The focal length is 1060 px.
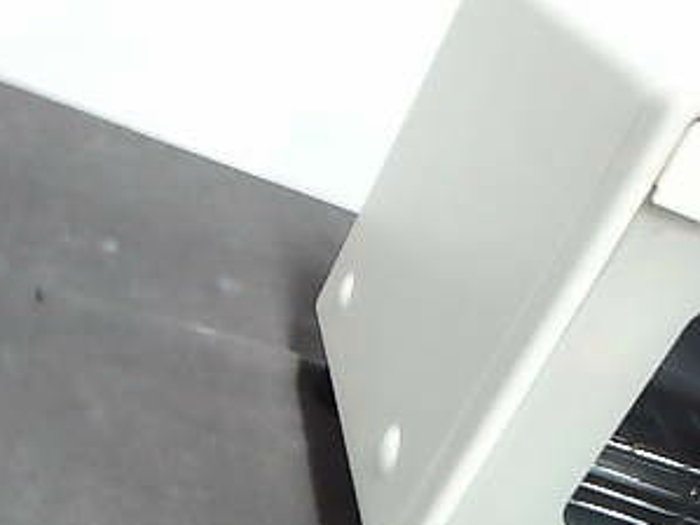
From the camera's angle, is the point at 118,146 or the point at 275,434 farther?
the point at 118,146

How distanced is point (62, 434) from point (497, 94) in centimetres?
19.7

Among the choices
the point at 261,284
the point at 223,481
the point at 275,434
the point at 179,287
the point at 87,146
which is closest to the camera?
the point at 223,481

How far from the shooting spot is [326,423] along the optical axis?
47.5cm

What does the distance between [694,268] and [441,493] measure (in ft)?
0.323

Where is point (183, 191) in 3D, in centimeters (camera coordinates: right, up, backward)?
(-10.3, 4.4, -66.5)

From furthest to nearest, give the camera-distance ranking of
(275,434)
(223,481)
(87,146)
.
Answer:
(87,146), (275,434), (223,481)

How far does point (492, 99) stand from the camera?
1.254ft

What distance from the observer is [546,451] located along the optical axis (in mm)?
312

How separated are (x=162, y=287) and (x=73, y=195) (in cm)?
9.2

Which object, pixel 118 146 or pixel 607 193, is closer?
pixel 607 193

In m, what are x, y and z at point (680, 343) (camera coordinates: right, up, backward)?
(0.094, -0.023, -0.302)

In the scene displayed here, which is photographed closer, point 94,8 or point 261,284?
point 261,284

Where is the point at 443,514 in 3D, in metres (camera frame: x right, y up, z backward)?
(0.029, -0.077, -0.319)

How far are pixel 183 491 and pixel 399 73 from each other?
42.2cm

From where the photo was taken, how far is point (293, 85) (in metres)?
0.732

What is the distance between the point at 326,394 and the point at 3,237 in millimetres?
168

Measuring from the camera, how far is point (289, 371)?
19.83 inches

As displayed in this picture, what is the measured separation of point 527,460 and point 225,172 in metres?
0.458

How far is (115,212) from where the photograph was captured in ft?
1.927

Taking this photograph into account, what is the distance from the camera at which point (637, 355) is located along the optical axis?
30.1 centimetres

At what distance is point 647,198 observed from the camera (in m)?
0.279

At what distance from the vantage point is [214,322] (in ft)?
1.700
